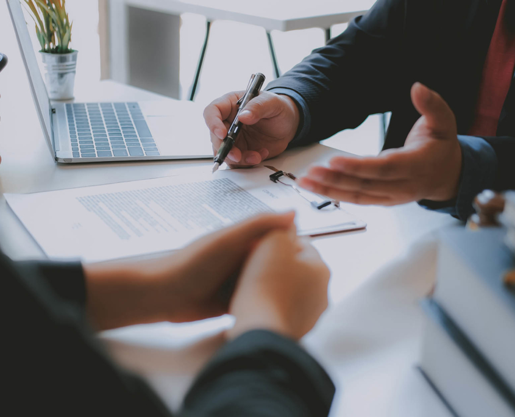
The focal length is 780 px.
Along the optical axis, the laptop keyboard seen at (108, 130) lies beyond the suit sleeve cuff seen at (469, 177) by 18.2 cm.
The black pen seen at (236, 122) appears at a camera distance of 79.8 cm.
Looking through the camera, the paper on desk seen at (161, 214) is about 67.6 cm away.
The image puts the silver clipboard clip seen at (301, 193) at a depth of 72.9 cm.
The distance between the lens and pixel (22, 289) is 44.6 cm.
The camera sees pixel (166, 214) at a depth of 67.5 cm.
The Euclidean distance from the laptop keyboard seen at (108, 130) to pixel (438, 47) measures 40.0 cm.
The image puts pixel (438, 47) at a depth of 92.9 cm.
